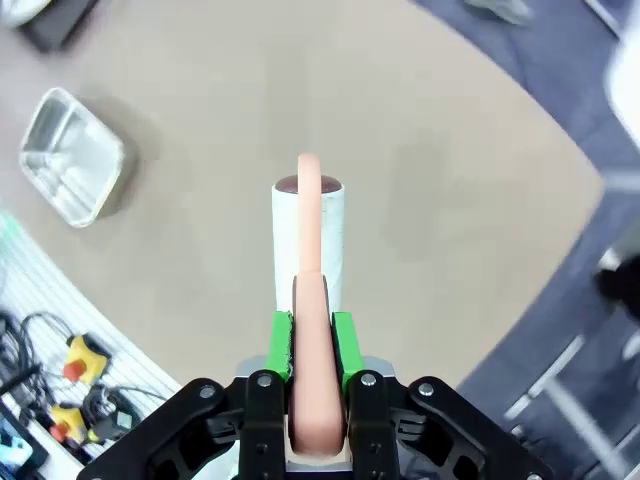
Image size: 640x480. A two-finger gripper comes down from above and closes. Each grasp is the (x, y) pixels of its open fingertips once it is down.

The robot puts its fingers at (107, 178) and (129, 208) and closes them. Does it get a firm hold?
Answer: Yes

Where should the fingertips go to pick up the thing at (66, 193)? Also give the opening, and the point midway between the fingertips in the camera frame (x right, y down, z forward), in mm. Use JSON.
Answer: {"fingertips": [[95, 130], [107, 109]], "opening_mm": 32, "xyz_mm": [-290, -166, 396]}

